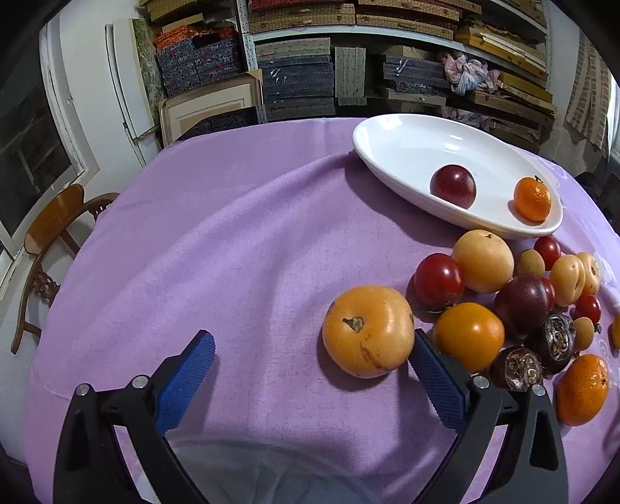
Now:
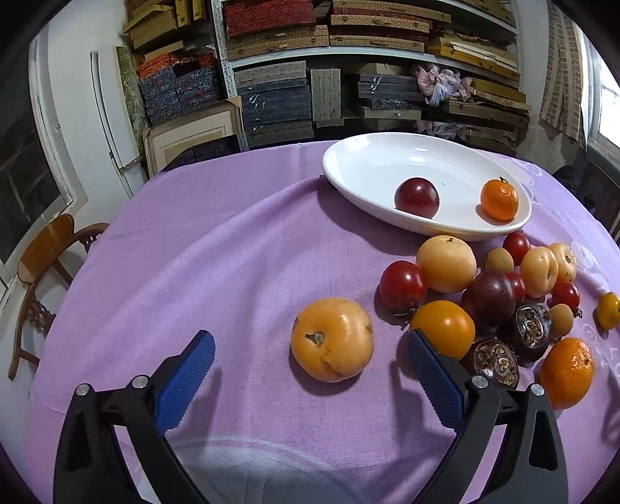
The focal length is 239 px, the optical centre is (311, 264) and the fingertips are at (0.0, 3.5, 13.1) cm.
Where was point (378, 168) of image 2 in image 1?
[409, 150]
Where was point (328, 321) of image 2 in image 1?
[369, 305]
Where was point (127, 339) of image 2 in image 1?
[132, 321]
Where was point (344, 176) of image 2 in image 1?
[376, 154]
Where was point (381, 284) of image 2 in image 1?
[416, 276]
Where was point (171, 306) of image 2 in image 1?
[181, 285]
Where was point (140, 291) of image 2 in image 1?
[147, 268]
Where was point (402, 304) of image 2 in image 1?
[437, 300]
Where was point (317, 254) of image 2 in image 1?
[346, 236]
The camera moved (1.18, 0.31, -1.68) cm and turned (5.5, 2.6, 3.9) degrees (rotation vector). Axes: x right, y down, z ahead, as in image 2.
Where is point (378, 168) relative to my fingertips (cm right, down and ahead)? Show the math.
Same point in image 1: (409, 150)
Lens distortion: too large to triangulate
Depth ≈ 29.5 cm
Right of the camera ≈ 8.9 cm
Down from the camera ≈ -13.0 cm
Offset = (right, down, depth) - fingertips = (8.9, -13.0, 29.5) - (0.0, 3.5, 13.1) = (8.9, -16.5, 16.4) cm
Between the fingers? no
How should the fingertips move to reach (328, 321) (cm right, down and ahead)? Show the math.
Same point in image 1: (369, 305)
Lens distortion: small
Without the rotation = (369, 305) rotated by (-5.5, -2.6, -3.9) degrees = (362, 325)
Shift in x = 362 - 328 = 34 px
Pixels from centre = 362 - 311 = 51 px
Depth = (focal length × move right - pixels from centre × move ahead) / shift = (239 × 1.18 - 51 × (-1.68)) / 34 = (282.02 - (-85.68)) / 34 = 367.7 / 34 = 10.8 cm
Right of the camera = (x - centre x) × depth / focal length = (328 - 311) × 10.8 / 239 = 0.8 cm
Down from the camera = (y - centre y) × depth / focal length = (321 - 264) × 10.8 / 239 = 2.6 cm
Offset = (right, down, depth) - fingertips = (0.8, 2.6, 10.8) - (0.0, 3.5, 13.1) = (0.8, -0.9, -2.3) cm
Between the fingers? maybe
